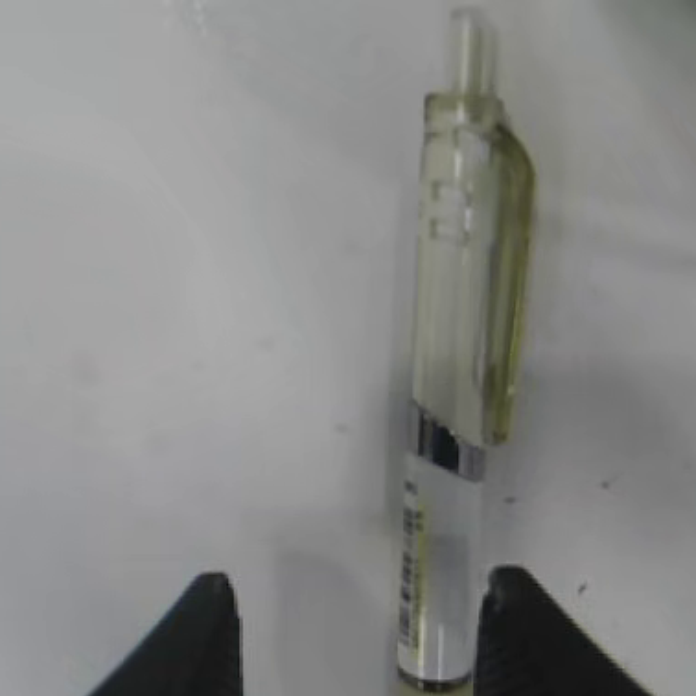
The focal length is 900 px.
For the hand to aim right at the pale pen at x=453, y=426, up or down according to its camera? up
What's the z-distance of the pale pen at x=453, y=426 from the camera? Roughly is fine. approximately 128 mm
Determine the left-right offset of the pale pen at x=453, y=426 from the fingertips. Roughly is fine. 15 mm right
